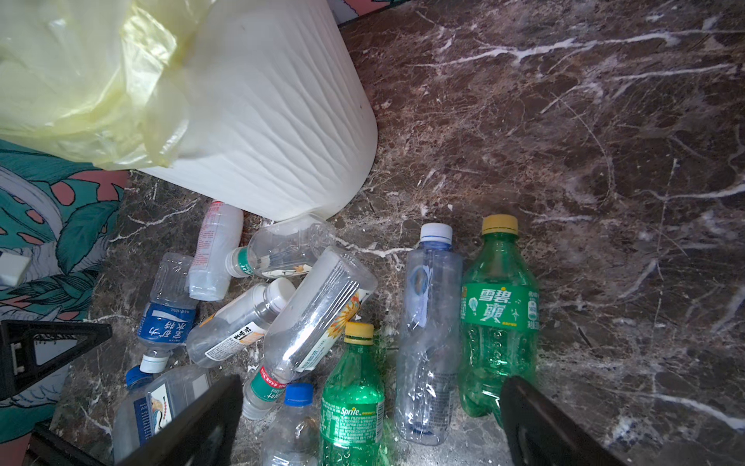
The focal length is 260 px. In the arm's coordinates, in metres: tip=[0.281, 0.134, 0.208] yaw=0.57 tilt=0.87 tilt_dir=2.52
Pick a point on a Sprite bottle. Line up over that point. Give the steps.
Sprite bottle: at (352, 407)
Going straight down, the gripper lands at: (438, 358)
Gap right in the image ≈ -0.079 m
Gap up in the image ≈ -0.041 m
Image right, in the arm's axes = (cos(yaw), sin(yaw)) = (cos(0.57), sin(0.57)) = (0.842, 0.540)
Image up, in the arm's axes = (-sin(yaw), cos(yaw)) = (-0.540, 0.842)
Move = gap right × image right + gap up × image up = -0.079 × (0.842, 0.540) + (-0.041) × (-0.540, 0.842) = (-0.044, -0.077) m
Goal = tip + move = (0.281, 0.134) + (-0.044, -0.077) = (0.237, 0.057) m
Distance to move = √((-0.044)² + (-0.077)²) = 0.089 m
Lined up before moving (within 0.02 m)? 0.089 ≥ 0.02, so no
